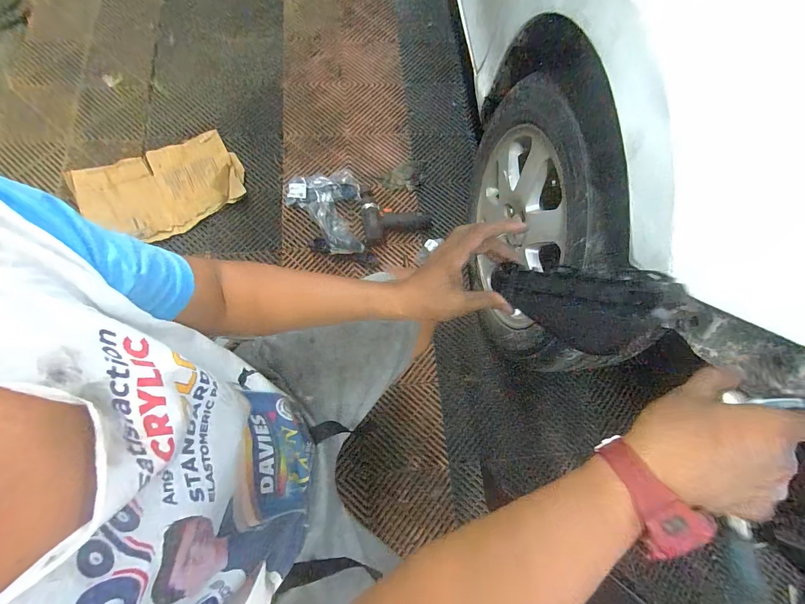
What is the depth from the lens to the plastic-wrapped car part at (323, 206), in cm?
97.9
